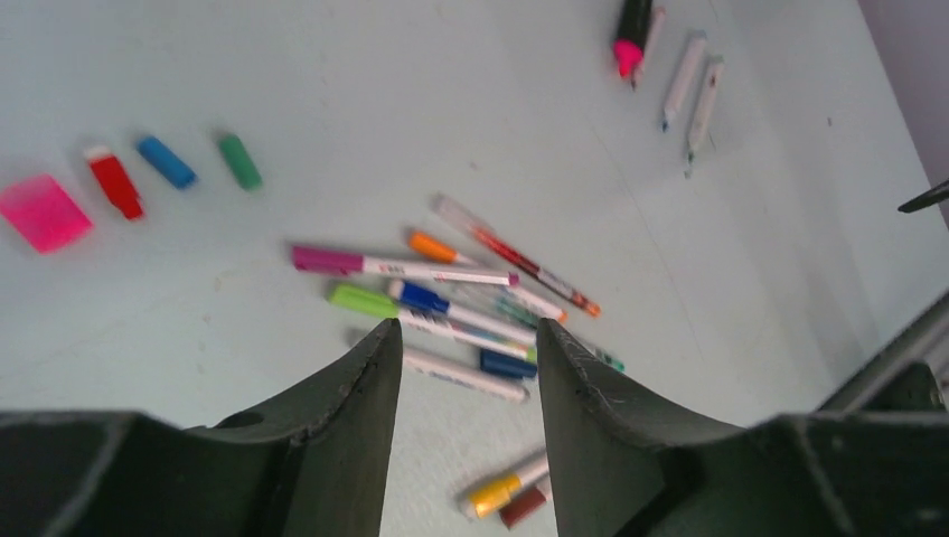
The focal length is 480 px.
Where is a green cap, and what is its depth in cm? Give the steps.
Position in the image: (370, 302)
Edges: (333, 291), (397, 310)
Apparent span = sqrt((397 - 333)^2 + (310 - 291)^2) = 67 px
Actual span: about 4.0 cm
Depth = focal length * actual span / apparent span = 480 * 4.0 / 67 = 28.7 cm
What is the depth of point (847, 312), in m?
0.481
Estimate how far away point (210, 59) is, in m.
0.281
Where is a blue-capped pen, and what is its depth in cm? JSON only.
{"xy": [410, 293], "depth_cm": 29.8}
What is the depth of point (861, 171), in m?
0.519
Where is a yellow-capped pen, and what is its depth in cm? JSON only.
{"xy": [492, 497], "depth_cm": 30.2}
